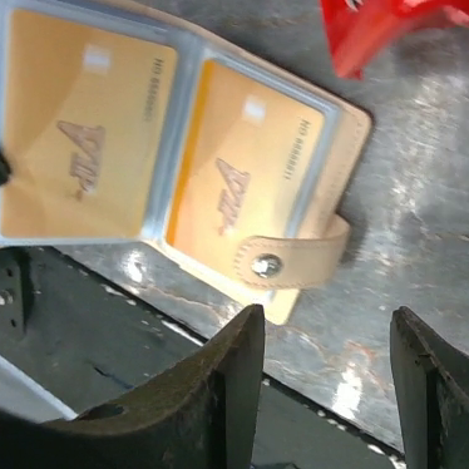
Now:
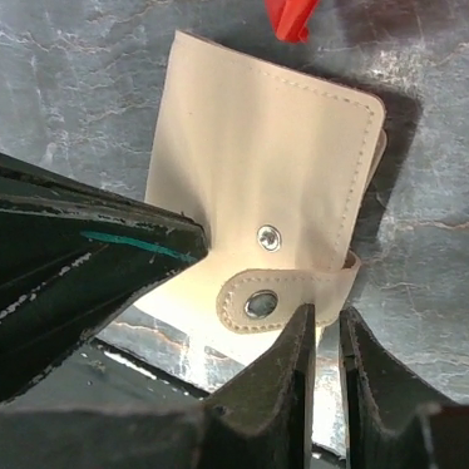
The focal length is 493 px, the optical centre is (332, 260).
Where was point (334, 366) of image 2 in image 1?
[362, 352]
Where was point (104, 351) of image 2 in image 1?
[162, 321]
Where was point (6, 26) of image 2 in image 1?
hidden
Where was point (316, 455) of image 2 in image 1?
[340, 427]
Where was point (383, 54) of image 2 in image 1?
[425, 87]
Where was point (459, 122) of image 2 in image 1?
out of view
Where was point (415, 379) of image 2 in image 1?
on the gripper
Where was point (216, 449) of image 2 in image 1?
on the gripper
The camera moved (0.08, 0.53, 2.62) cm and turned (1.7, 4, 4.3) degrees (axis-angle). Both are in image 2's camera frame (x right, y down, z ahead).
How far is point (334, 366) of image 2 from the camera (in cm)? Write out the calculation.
Same point in image 1: (362, 352)
Lens distortion: small
With the camera's turn undone = (362, 352) rotated by (-1.7, -4, -4.3) degrees = (335, 366)
Parallax in x = 335 - 334 = 1 px, too small to triangulate
Estimated depth ≈ 18.5 cm
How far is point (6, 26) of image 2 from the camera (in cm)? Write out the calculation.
Same point in image 1: hidden, so can't triangulate
Estimated depth ≈ 20.1 cm
